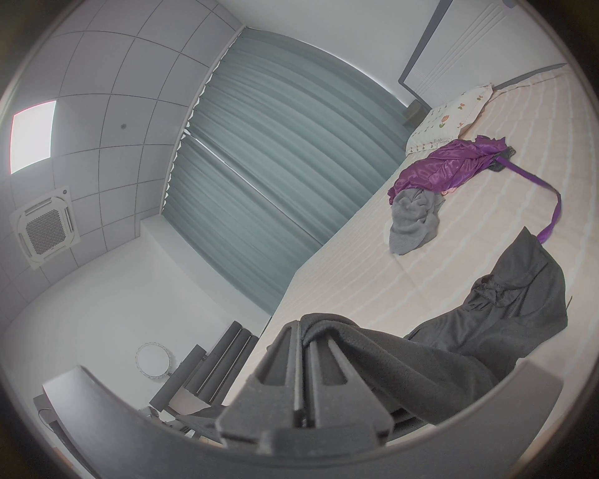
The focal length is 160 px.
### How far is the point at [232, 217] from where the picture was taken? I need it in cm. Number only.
207.2

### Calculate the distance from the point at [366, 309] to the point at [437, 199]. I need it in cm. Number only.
39.9

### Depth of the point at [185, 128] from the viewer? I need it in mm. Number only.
1742

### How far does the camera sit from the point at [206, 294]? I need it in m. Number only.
2.217

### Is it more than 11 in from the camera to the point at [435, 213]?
yes

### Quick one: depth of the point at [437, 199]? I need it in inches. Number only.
15.7

